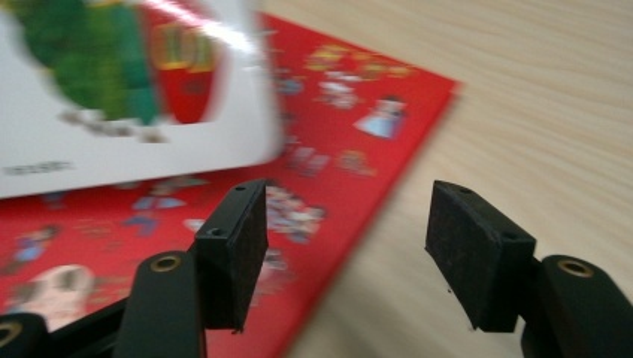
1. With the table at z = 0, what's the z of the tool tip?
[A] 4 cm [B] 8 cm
A
